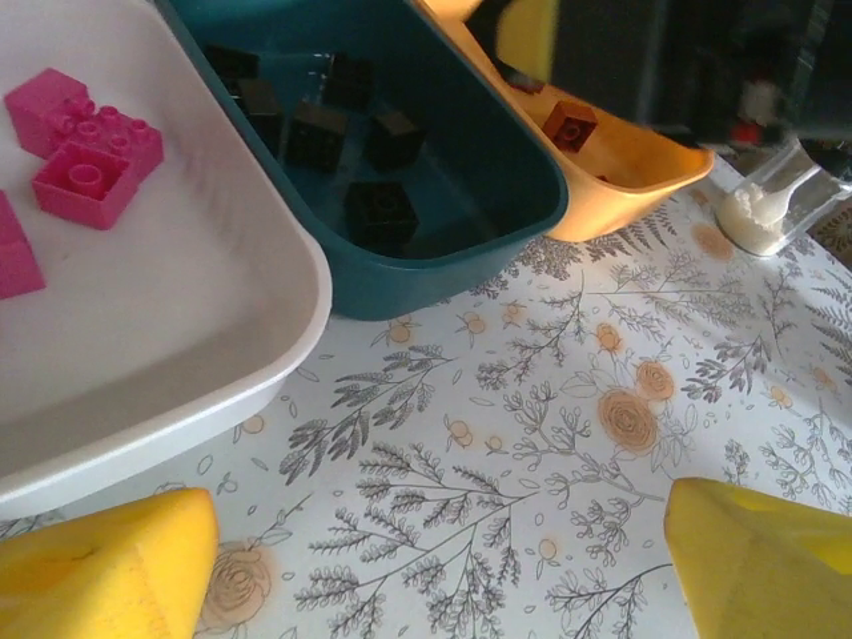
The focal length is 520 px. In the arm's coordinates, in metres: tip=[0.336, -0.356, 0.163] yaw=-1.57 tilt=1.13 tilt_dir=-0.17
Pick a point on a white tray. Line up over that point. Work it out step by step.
White tray: at (173, 306)
Spot straight below the gripper: (323, 615)
Offset right in the picture ~ -0.086 m
Offset up in the picture ~ 0.124 m
Picture right, in the arm's axes = (cos(yaw), sin(yaw)) = (cos(-1.57), sin(-1.57)) = (0.001, -1.000)
Picture up, in the arm's axes = (-sin(yaw), cos(yaw)) = (1.000, 0.001)
Move = offset right * picture right + offset up * picture up = -0.086 * (0.001, -1.000) + 0.124 * (1.000, 0.001) = (0.124, 0.086) m
Goal = tip + move = (0.336, -0.356) + (0.124, 0.086) = (0.460, -0.270) m
Distance to move = sqrt(0.124**2 + 0.086**2) = 0.151 m
Lined up already (within 0.02 m)? 0.151 >= 0.02, so no
